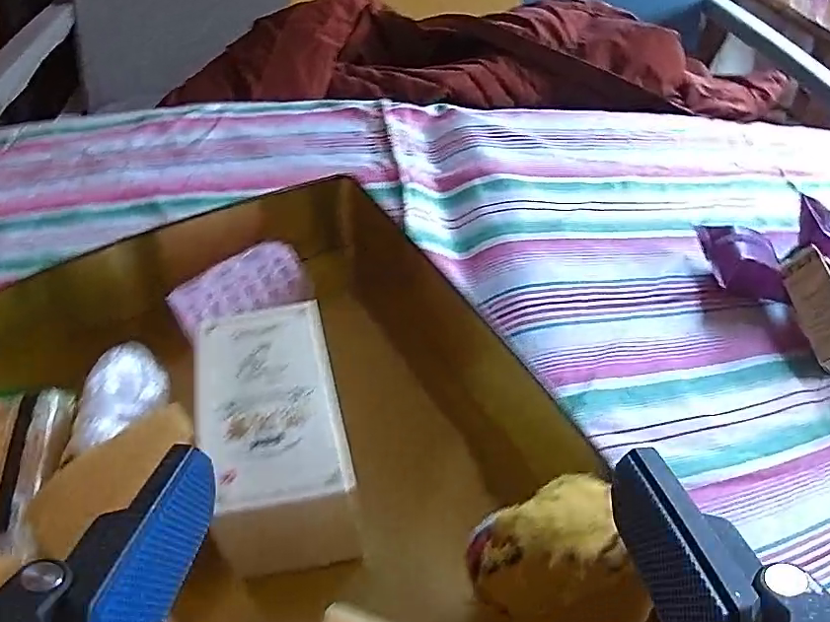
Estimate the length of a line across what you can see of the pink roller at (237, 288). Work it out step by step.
True span: about 6.9 cm
Endpoints: (172, 312), (302, 265)
Span in pixels = sqrt((302 - 172)^2 + (312 - 265)^2) = 138 px
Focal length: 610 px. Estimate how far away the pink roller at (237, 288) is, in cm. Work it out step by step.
Distance from the camera = focal length * true span / span in pixels = 610 * 6.9 / 138 = 30.5 cm
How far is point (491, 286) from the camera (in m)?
0.35
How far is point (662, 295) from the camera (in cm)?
34.4
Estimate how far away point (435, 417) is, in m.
0.28
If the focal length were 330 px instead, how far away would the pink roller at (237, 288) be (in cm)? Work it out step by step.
Distance from the camera = focal length * true span / span in pixels = 330 * 6.9 / 138 = 16.5 cm
